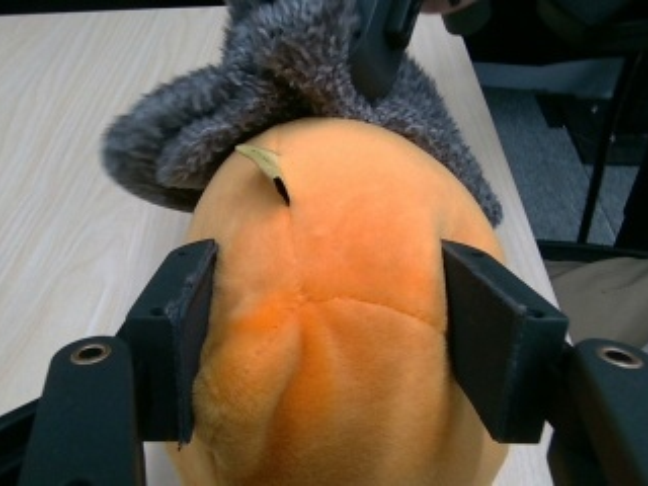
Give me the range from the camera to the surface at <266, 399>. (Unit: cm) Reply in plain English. In camera coordinates, the surface at <266, 399> has a depth of 7.9 cm.
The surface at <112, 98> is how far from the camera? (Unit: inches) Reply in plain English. Measured from the camera, the surface at <112, 98> is 13.3 in away.
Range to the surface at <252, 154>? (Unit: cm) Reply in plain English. Seen from the camera, the surface at <252, 154> lies at a depth of 9.6 cm.
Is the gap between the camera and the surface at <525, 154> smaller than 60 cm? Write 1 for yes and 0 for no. 0
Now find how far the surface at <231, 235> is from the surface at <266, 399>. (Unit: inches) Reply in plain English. A straight line from the surface at <266, 399> to the surface at <231, 235> would be 1.4 in long.
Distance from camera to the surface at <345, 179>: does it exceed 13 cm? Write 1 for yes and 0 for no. 0
